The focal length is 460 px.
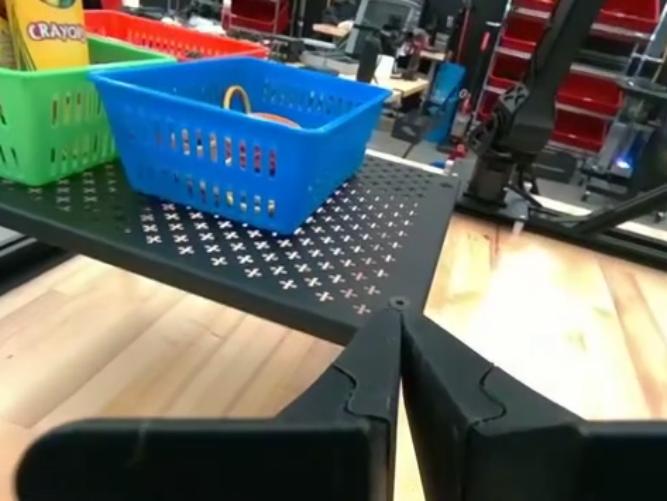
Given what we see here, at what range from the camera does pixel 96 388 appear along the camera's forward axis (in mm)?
297

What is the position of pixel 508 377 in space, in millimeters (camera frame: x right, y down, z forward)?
(27, 19, 68)

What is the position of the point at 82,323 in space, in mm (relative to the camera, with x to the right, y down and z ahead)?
(-185, 54, 347)

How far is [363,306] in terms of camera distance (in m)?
0.183

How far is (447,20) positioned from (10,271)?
3996 mm

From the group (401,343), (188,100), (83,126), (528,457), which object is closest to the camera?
(528,457)

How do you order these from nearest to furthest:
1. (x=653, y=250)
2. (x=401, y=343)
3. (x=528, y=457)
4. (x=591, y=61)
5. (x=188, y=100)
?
(x=528, y=457) → (x=401, y=343) → (x=188, y=100) → (x=653, y=250) → (x=591, y=61)

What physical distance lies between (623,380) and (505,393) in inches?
15.81

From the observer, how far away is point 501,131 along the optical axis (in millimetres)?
598

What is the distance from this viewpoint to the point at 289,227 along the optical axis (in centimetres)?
22.1

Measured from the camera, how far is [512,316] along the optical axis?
1.448 feet

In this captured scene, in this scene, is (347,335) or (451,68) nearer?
(347,335)

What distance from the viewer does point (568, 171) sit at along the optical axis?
3.601 meters

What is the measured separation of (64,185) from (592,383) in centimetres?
40.6

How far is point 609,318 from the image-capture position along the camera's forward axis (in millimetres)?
467

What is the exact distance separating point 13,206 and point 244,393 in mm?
175

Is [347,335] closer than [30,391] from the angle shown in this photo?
Yes

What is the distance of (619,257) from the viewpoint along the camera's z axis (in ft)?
2.004

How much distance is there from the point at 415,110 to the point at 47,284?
2.087 metres

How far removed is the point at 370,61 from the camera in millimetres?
1887

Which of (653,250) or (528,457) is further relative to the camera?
(653,250)

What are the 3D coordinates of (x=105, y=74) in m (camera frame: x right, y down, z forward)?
(-0.104, -0.081, 0.214)

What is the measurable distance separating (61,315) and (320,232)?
23.5 cm
